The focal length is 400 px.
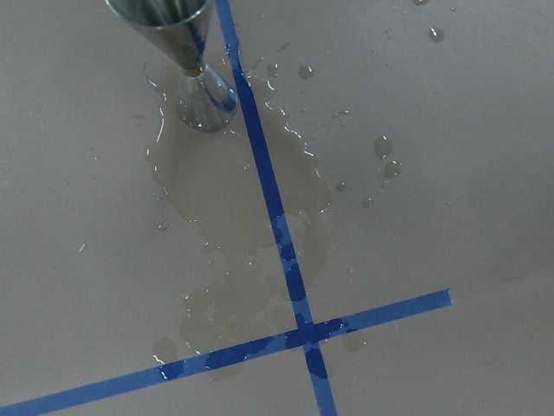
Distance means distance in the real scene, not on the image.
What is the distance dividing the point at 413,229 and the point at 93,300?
21.0cm

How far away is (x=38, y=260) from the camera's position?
260 millimetres

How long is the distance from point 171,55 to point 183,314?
0.500ft

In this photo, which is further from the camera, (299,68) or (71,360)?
(299,68)

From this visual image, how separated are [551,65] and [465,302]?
17.9 centimetres

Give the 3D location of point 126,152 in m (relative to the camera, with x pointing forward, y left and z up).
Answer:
(0.272, 0.102, 0.039)

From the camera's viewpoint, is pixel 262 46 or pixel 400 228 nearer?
pixel 400 228

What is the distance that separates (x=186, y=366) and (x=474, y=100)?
0.260 metres

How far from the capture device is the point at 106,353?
0.249m

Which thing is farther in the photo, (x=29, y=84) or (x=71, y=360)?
(x=29, y=84)

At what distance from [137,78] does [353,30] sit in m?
0.157

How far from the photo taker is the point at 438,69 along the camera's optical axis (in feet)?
0.924

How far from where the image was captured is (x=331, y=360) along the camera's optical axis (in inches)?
9.75

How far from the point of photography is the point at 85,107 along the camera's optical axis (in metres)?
0.278

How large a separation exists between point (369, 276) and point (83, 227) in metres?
0.188

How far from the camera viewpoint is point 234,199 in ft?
0.873

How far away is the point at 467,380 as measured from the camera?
0.245m

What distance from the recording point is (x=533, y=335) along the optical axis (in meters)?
0.249

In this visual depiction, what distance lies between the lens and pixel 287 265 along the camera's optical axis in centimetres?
25.8

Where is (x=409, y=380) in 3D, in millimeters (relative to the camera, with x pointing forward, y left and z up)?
(245, -80, -104)

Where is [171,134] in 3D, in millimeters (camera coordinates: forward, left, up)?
(274, 72, 51)
